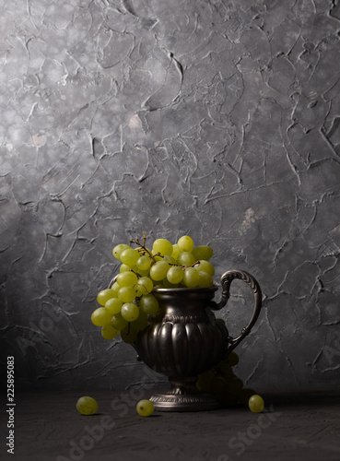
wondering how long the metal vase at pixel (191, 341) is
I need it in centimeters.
16 centimeters
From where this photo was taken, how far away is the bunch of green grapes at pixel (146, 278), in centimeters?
85 centimeters
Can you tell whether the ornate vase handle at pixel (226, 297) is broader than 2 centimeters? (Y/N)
Y
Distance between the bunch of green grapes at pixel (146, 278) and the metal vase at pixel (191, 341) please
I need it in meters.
0.08 meters
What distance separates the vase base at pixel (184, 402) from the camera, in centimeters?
85 centimeters
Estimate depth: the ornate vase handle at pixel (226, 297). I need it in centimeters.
88 centimeters
